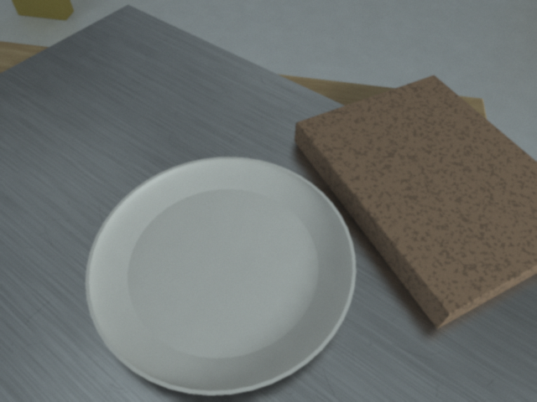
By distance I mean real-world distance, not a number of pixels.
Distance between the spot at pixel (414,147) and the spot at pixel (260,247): 13.6 centimetres
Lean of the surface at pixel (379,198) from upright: 90 deg
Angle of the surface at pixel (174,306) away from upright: 90 deg
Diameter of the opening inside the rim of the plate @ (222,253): 16.0 centimetres
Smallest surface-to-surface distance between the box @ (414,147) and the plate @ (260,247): 1.3 centimetres
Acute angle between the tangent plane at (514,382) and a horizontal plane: 0 deg
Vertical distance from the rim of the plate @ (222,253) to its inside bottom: 1.1 centimetres
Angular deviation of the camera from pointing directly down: 37 deg
